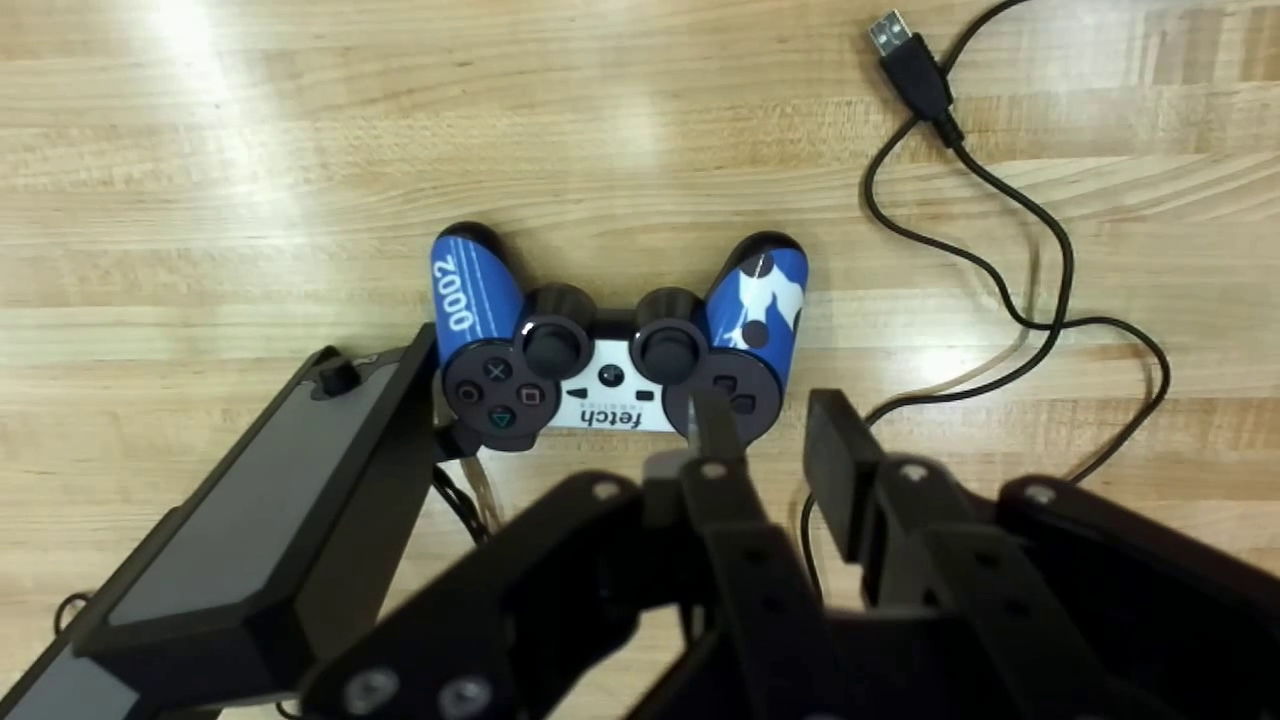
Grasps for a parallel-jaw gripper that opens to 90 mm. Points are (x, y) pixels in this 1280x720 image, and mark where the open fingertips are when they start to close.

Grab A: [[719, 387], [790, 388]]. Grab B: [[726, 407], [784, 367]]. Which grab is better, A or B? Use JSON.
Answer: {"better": "A", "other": "off_balance"}

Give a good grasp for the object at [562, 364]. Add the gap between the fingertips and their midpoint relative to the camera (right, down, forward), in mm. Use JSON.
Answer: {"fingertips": [[615, 272], [616, 436]], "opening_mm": 74, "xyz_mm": [-11, -1, 305]}

